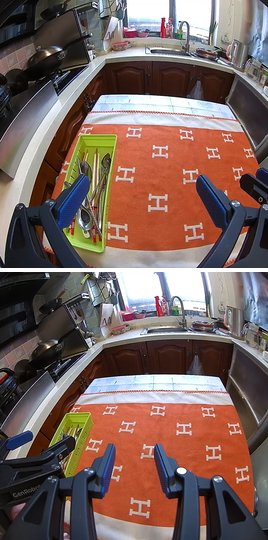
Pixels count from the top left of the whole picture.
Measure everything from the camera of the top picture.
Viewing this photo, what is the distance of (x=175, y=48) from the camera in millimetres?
1120

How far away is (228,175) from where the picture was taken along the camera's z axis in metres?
0.281

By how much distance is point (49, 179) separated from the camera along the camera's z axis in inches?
12.79

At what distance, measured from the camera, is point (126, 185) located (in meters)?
0.296

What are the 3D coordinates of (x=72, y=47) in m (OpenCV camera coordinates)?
(-0.433, -0.599, 0.644)

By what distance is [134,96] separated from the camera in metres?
0.579

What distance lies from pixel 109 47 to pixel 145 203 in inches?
49.54

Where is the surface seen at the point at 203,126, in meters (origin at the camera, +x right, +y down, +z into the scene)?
(0.254, -0.028, 0.417)

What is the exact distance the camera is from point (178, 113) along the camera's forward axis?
0.481m

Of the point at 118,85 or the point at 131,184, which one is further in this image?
the point at 118,85

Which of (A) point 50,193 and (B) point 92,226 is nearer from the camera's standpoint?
(B) point 92,226

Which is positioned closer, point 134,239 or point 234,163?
point 134,239

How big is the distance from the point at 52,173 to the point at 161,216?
35.5 centimetres

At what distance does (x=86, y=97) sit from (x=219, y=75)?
1025 mm

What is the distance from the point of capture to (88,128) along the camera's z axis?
44.0 cm

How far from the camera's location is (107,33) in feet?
2.599

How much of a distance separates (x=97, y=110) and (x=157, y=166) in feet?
1.124

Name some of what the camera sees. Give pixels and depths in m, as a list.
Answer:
- kitchen counter (45,128): 0.321 m
- green tray (92,142): 0.373 m
